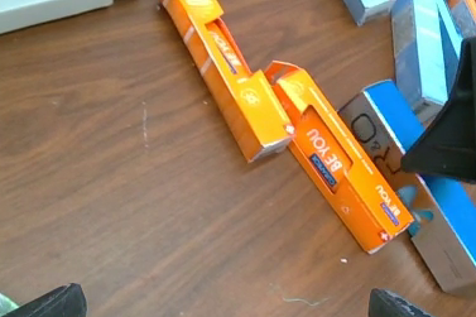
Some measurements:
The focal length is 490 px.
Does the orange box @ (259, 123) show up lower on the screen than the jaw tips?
no
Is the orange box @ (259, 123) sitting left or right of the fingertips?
right
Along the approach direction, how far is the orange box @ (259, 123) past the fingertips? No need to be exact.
23 centimeters
